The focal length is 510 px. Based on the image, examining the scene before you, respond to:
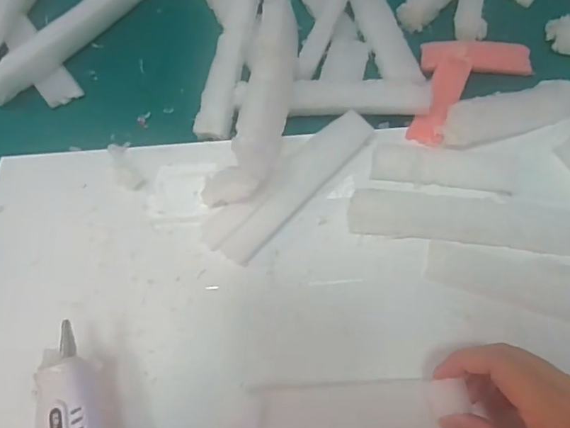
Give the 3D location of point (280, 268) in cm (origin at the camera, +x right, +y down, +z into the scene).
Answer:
(-0.3, 4.0, 37.2)

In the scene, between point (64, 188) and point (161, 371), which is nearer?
point (161, 371)

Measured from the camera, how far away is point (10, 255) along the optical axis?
391mm

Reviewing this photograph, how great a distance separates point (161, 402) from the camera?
335 millimetres

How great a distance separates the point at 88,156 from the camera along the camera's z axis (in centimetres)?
42.1

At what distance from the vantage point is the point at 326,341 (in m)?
0.346

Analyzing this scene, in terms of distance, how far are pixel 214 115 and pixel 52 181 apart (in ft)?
0.460

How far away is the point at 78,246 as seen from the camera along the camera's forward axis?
393 millimetres

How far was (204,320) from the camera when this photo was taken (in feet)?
1.177

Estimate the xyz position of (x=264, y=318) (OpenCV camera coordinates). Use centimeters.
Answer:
(-1.4, 7.3, 35.5)

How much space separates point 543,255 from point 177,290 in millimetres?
266

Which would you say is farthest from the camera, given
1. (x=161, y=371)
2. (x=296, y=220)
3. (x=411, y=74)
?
(x=411, y=74)

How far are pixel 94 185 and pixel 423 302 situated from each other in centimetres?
27.1

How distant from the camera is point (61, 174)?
41.7cm

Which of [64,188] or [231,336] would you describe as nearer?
[231,336]

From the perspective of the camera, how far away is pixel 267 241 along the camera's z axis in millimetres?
379

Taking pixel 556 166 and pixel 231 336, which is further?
pixel 556 166

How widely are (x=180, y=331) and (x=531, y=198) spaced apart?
28.0cm

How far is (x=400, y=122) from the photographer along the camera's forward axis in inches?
17.00

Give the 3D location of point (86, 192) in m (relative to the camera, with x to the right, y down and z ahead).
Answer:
(-0.158, -0.017, 0.411)

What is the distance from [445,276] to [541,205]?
9.7cm

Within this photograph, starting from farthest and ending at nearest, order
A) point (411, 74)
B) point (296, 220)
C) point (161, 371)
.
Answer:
point (411, 74)
point (296, 220)
point (161, 371)

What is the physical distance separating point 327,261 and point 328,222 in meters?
0.031
